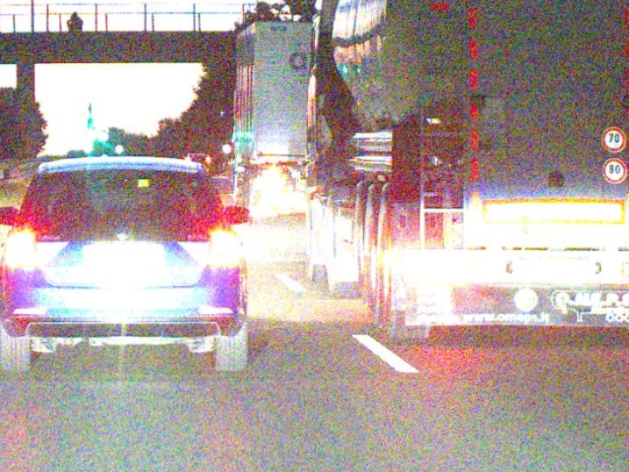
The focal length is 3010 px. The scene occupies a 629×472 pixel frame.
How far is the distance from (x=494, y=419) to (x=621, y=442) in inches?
49.9

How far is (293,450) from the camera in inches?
596

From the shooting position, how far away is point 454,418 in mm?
17035

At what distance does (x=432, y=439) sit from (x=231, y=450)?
4.00ft

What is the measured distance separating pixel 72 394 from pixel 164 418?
185cm

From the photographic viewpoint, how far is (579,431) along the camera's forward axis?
1643 cm

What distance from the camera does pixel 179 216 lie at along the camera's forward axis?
61.5ft

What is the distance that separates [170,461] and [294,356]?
275 inches

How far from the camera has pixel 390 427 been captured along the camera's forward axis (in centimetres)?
1645

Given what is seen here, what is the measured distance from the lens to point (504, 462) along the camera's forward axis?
14.7m

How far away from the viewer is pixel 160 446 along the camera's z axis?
1528cm

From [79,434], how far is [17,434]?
0.33 m

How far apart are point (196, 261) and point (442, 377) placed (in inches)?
84.6

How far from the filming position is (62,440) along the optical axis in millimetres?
15558

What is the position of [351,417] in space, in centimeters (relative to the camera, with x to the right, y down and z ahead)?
(21, 102, 1712)

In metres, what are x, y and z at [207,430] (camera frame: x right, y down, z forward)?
(-0.57, 1.04, 16.17)

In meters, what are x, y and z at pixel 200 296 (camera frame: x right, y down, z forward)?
(-0.71, 0.37, 18.65)

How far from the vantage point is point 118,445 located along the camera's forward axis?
1532cm
